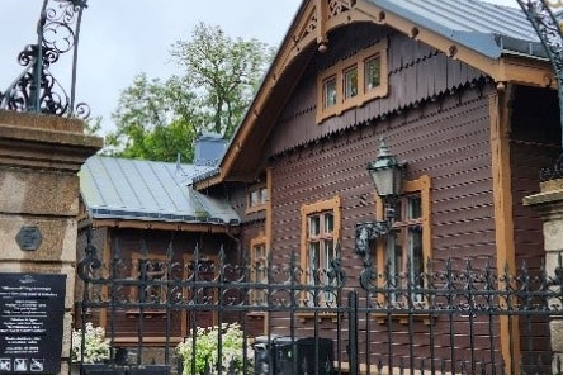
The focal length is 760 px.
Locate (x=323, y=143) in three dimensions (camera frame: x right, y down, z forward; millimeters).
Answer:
(809, -842, 14678)

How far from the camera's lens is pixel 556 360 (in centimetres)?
724

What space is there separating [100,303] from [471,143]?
7163 millimetres

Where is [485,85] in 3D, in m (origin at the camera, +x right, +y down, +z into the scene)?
(2.83, -1.42, 10.69)

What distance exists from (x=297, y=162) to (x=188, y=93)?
24.6 m

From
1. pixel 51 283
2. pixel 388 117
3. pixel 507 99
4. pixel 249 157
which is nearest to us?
pixel 51 283

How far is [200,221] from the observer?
19419 mm

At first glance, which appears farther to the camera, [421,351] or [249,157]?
[249,157]

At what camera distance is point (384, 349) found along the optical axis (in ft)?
38.7

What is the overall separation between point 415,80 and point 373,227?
2.44 m

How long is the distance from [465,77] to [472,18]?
7.92 ft

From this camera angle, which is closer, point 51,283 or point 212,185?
point 51,283

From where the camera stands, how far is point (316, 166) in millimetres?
14789

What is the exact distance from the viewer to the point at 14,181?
509cm

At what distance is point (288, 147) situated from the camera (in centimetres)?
1565

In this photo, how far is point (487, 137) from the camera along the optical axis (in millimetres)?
10686

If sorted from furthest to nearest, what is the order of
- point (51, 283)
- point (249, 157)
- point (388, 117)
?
point (249, 157) → point (388, 117) → point (51, 283)

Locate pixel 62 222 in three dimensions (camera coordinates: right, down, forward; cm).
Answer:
(-150, 24, 518)

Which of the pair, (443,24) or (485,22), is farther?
(485,22)

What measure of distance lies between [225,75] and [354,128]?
25846mm

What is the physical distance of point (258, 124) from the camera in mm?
16440

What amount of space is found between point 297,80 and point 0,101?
10498 millimetres

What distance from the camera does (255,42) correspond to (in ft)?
127
